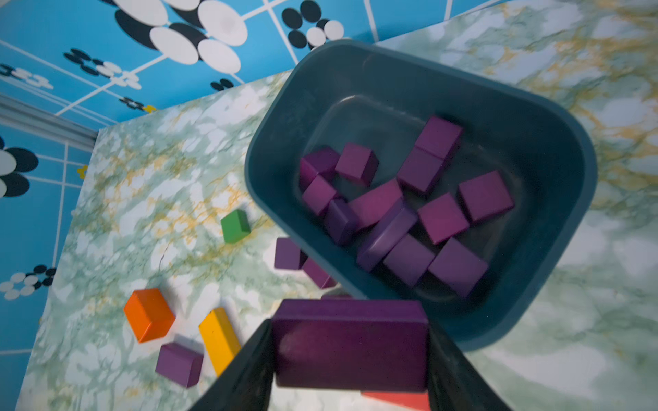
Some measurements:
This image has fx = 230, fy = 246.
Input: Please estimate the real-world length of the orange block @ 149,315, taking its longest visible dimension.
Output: Roughly 2.5 in at its longest.
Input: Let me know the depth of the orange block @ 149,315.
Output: Somewhere near 10.9 in.
